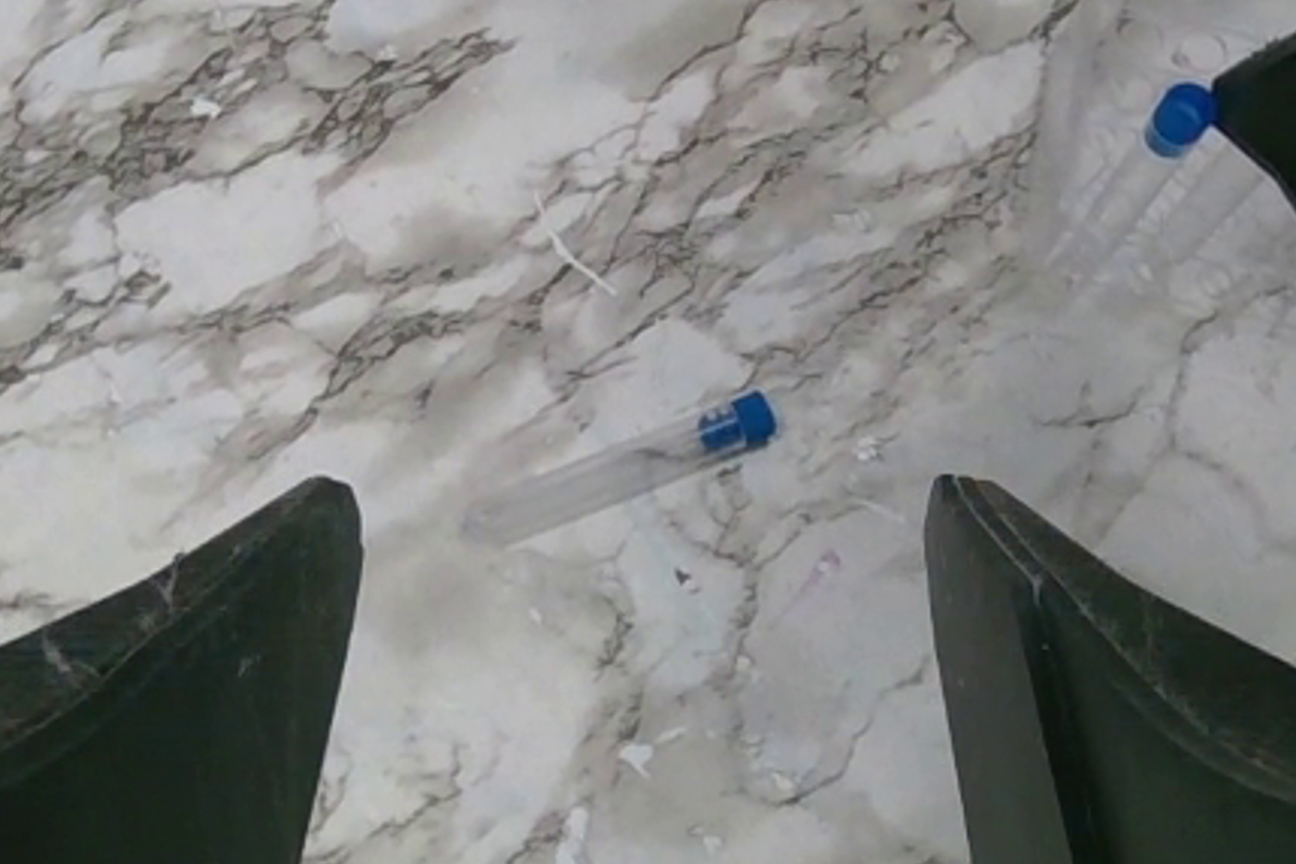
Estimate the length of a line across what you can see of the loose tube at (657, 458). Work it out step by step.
Real size ≈ 8.6 cm
Opposite edges: (467, 534), (770, 414)
Apparent size = √((770 − 467)² + (534 − 414)²) = 326 px
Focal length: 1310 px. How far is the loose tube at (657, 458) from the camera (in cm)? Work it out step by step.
Depth = focal length × real size ÷ apparent size = 1310 × 8.6 ÷ 326 = 34.6 cm
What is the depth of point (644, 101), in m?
0.393
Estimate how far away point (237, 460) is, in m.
0.348
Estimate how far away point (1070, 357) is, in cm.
37.2
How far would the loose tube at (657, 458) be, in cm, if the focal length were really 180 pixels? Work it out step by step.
Depth = focal length × real size ÷ apparent size = 180 × 8.6 ÷ 326 = 4.7 cm
